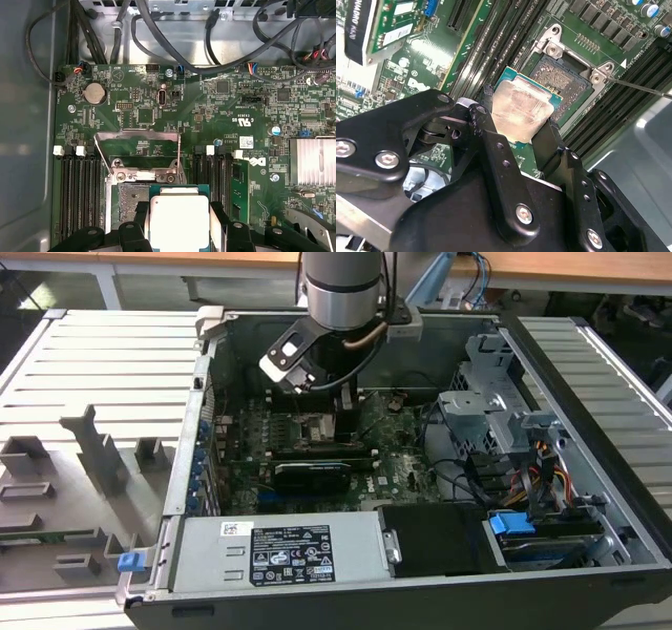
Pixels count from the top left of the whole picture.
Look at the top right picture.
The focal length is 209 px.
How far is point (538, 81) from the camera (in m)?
0.177
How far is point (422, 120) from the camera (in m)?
0.086
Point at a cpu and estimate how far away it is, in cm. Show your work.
Location: (521, 107)
Opposite edges: (493, 94), (543, 123)
Size in pixels = √((543 − 493)² + (123 − 94)²) = 58 px
Real size ≈ 4.1 cm
Depth = focal length × real size ÷ size in pixels = 209 × 4.1 ÷ 58 = 14.8 cm
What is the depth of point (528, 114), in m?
0.144
